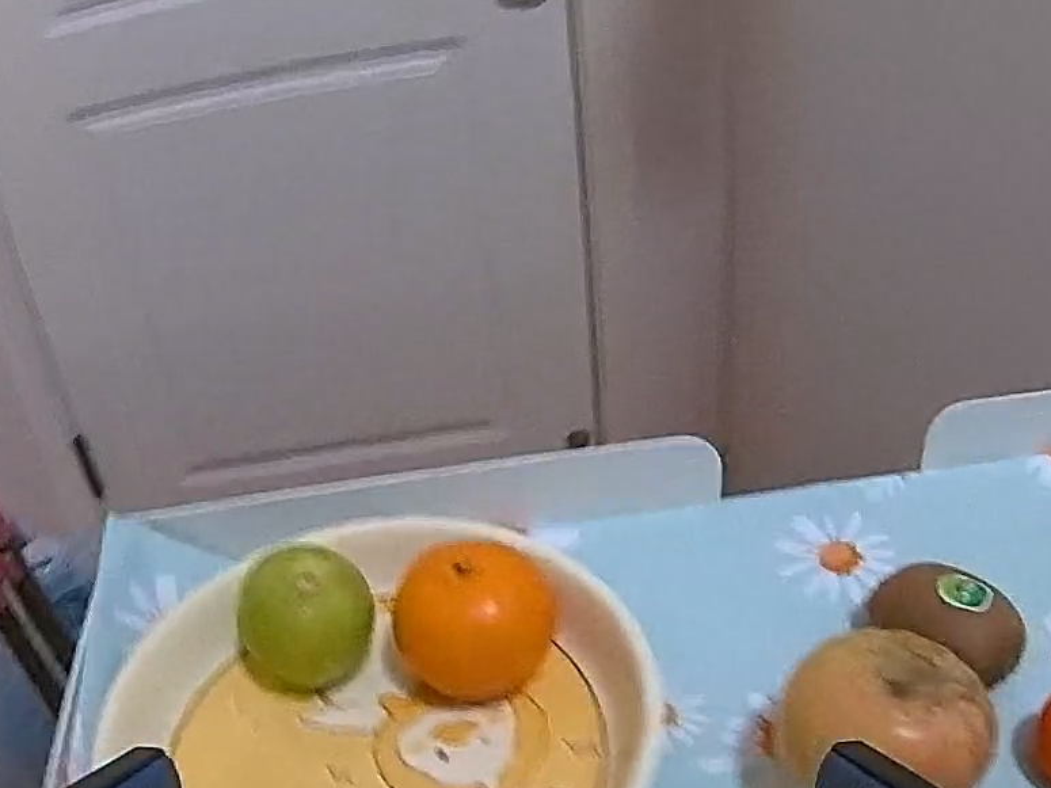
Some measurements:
Prompt: Give the 3D distance separating the yellow plate near (621, 673) and the green apple near (305, 615). Measure in cm. Just the number.
Response: 11.7

Prompt: For the log: distance between the orange near (475, 619) and the bench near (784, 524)? Measure in cm. Just the number.
Response: 16.8

Prompt: Which of these is closer to the viewer: the bench or the orange?
Response: orange

Prompt: In this picture, how far from the camera is the green apple? Measure in cm. Just the number.
Response: 36.7

